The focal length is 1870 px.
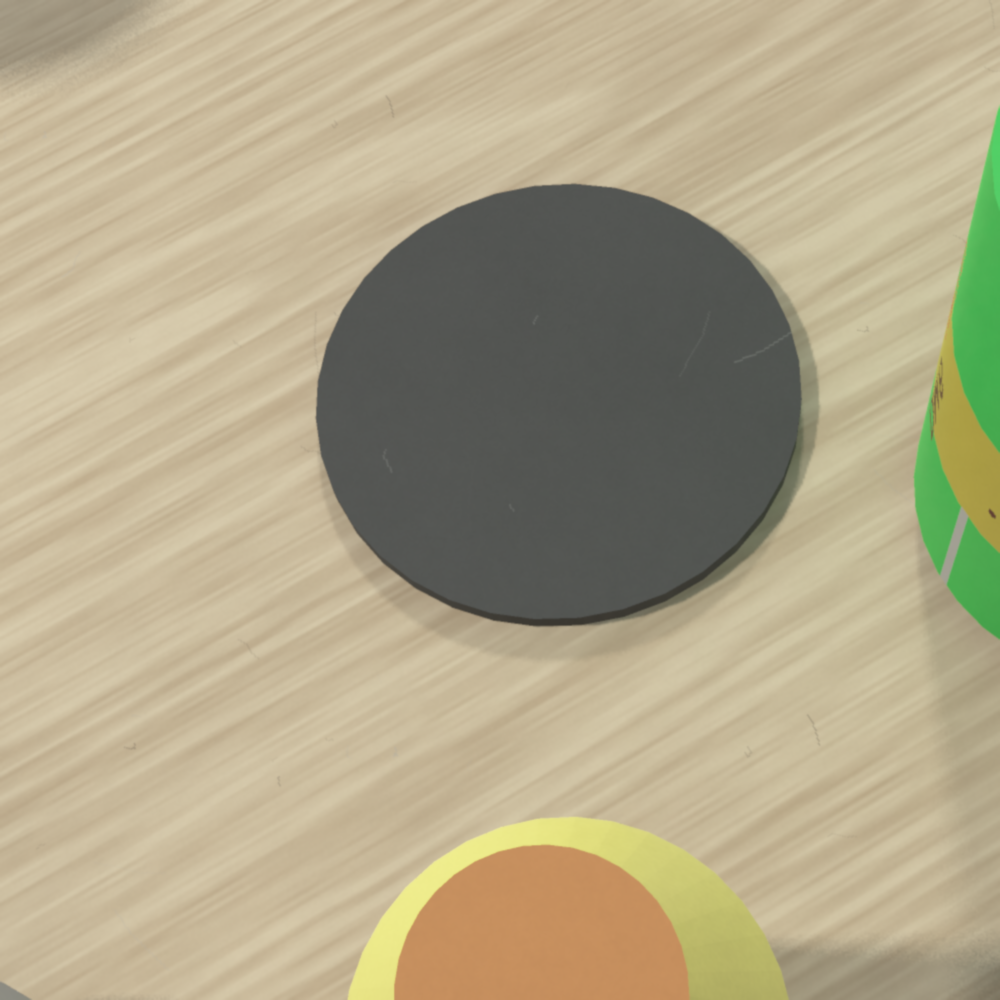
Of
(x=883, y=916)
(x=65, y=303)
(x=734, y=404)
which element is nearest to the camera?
(x=883, y=916)

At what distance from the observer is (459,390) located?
34.5 centimetres

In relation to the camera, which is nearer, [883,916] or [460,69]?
[883,916]

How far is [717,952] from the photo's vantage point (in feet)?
0.70

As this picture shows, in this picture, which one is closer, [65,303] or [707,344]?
[707,344]

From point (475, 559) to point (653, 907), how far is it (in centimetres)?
14.5

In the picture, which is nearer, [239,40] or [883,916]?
[883,916]

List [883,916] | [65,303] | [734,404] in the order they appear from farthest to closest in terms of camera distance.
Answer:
[65,303]
[734,404]
[883,916]

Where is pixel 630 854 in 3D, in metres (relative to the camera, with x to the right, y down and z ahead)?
(0.015, 0.042, 0.221)

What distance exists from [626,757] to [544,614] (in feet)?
0.09

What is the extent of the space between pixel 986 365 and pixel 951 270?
3.86 inches

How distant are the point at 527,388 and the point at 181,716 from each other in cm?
8.6

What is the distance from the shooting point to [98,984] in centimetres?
31.2

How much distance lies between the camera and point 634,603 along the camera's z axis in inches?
12.79

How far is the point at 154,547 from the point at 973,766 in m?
0.15

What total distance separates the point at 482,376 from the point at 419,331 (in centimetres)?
1.6

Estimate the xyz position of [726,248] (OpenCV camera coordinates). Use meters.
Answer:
(0.043, -0.047, 0.351)

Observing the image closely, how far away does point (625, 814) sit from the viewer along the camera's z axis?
31.4 centimetres

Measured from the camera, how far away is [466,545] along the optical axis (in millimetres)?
332

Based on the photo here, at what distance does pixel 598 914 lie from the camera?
19.1cm

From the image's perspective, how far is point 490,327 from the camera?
1.148 feet

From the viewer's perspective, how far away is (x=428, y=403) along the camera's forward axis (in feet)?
1.13

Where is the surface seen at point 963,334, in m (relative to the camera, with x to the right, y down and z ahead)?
(0.066, -0.023, 0.264)
